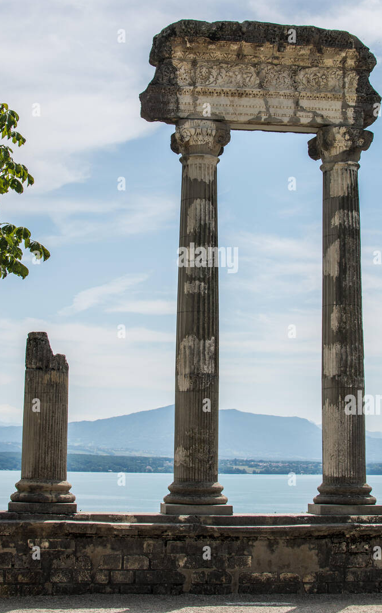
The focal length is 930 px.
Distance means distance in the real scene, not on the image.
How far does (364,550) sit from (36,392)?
23.4 feet

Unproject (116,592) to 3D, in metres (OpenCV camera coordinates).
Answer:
(-1.39, 5.31, 17.42)

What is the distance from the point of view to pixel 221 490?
60.6ft

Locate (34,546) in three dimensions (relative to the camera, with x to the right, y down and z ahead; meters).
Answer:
(-2.90, 4.48, 17.48)

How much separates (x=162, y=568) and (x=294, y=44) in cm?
1081

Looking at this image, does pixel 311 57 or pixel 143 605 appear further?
pixel 311 57

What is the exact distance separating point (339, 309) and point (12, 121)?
7.55 meters

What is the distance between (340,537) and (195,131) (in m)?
8.56

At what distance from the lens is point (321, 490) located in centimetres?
1891

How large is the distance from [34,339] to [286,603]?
7.15m

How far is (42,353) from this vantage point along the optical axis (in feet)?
61.9

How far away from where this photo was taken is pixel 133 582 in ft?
57.3

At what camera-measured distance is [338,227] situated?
63.8 feet

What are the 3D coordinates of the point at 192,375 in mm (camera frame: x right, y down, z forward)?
(40, 1357, 18399)

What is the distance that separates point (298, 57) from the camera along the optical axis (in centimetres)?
1939

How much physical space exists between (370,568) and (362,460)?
2.13 metres

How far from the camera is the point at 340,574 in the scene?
58.6ft

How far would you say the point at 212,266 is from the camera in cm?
1878

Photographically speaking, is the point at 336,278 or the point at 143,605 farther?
the point at 336,278

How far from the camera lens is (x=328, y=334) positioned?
19284 mm
